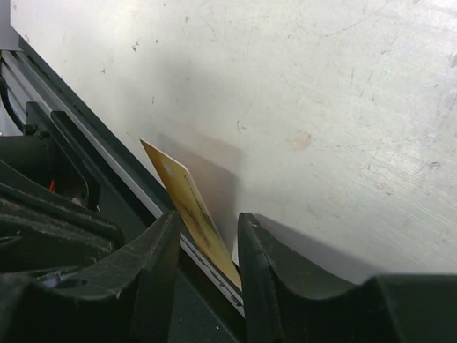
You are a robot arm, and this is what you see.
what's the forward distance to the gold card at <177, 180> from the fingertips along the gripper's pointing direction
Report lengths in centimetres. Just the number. 1.8
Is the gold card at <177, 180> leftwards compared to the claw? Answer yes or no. Yes.
